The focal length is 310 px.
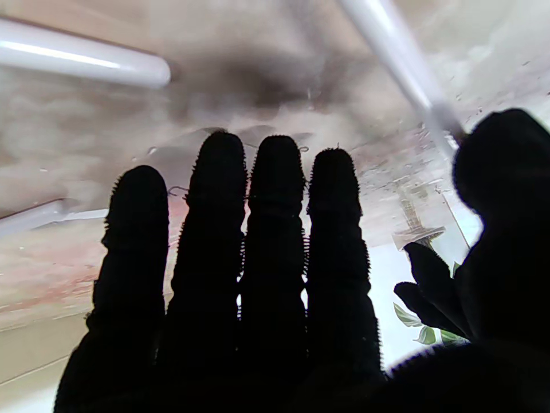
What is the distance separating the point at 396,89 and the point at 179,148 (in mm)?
90

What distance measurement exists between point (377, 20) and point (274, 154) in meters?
0.048

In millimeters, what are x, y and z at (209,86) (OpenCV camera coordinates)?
(-20, -37, 95)

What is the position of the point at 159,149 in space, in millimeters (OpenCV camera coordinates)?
(-45, -22, 120)

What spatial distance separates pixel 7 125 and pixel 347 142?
0.447 ft

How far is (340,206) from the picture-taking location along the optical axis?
0.346 feet

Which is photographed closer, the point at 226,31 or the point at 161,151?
the point at 226,31

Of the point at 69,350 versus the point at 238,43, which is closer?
the point at 238,43

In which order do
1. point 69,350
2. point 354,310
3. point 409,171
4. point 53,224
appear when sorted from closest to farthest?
point 354,310, point 53,224, point 409,171, point 69,350

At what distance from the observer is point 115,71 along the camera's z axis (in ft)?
0.232

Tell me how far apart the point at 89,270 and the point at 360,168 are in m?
0.224

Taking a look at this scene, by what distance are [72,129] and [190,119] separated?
36 mm

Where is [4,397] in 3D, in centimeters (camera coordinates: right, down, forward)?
(-30.2, 21.4, 33.9)

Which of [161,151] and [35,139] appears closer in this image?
[35,139]

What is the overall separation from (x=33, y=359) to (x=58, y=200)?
1.184 ft

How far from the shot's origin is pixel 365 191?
0.859 feet

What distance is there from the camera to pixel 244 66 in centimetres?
9.1

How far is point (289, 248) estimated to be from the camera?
0.102 metres

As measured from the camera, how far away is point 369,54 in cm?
10.2

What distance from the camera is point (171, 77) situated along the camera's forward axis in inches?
3.42

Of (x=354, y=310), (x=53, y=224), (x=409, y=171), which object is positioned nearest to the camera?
(x=354, y=310)

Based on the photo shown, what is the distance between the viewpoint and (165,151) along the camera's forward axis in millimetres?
122

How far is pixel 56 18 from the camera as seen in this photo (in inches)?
2.46
